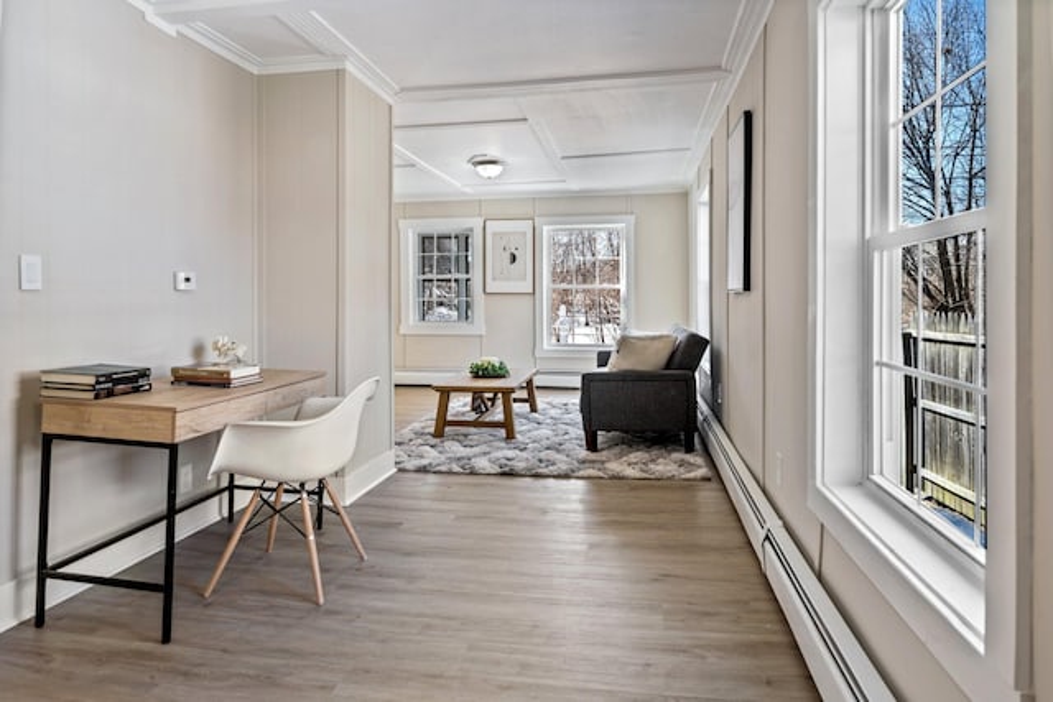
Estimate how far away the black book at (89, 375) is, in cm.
216.0
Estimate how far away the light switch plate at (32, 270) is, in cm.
218.4
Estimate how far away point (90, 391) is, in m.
2.14
